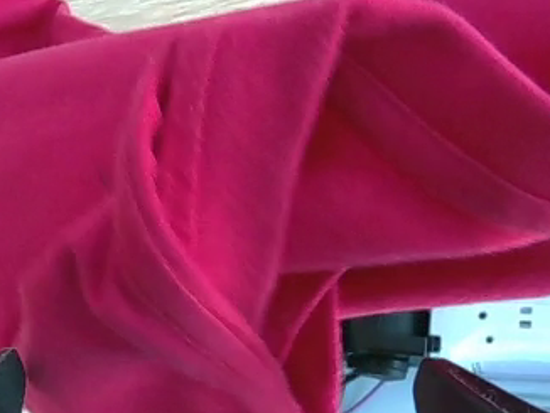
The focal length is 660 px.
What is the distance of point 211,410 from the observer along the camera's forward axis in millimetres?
151

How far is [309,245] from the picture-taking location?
13.1cm

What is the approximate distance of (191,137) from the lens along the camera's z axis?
124 millimetres

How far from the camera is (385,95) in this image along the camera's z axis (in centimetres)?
12.0

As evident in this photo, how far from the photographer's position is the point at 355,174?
12.7 centimetres

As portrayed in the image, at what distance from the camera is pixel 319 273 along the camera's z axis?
13.8 cm

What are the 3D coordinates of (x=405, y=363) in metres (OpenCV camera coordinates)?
(0.100, 0.121, 0.504)

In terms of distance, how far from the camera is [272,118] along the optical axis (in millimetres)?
121

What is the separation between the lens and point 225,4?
0.60 m

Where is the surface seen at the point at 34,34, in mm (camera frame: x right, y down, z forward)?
(-158, -112, 441)

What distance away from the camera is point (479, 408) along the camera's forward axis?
0.368 feet

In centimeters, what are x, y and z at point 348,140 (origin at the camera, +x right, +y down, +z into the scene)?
(1.3, -1.2, 12.7)

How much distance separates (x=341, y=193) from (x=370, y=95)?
0.02 metres
